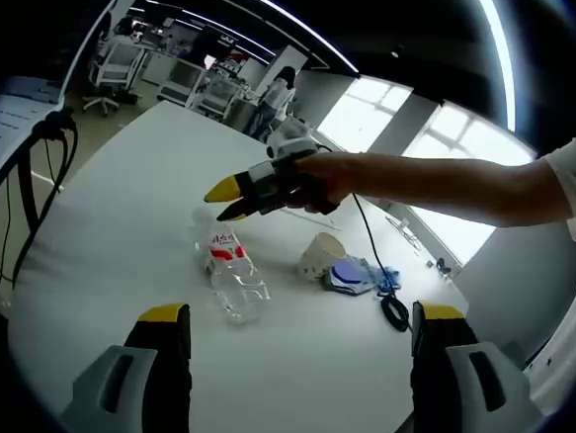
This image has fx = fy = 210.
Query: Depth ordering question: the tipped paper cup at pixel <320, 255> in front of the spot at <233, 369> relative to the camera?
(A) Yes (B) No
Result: B
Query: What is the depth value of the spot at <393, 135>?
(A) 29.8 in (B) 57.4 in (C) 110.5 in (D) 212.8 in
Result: C
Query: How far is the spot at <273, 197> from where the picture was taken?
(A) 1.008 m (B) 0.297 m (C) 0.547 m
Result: B
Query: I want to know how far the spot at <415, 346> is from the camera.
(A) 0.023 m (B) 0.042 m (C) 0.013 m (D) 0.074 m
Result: D
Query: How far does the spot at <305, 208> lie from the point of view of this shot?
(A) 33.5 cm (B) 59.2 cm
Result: A
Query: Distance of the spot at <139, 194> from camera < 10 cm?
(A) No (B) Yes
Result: A
